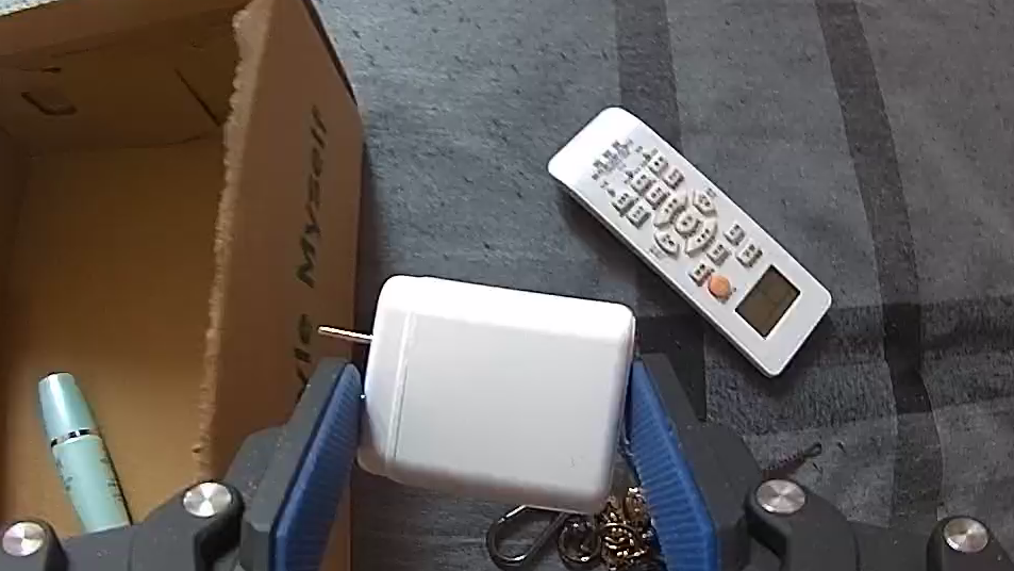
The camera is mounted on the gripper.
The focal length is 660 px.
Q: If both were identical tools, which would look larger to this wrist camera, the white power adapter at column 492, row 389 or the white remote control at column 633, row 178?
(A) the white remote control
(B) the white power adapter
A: (B)
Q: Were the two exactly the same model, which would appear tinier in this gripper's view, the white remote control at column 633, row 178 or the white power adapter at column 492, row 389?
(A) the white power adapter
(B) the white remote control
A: (B)
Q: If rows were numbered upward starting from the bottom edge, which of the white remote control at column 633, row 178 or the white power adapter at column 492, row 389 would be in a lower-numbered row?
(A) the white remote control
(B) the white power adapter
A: (B)
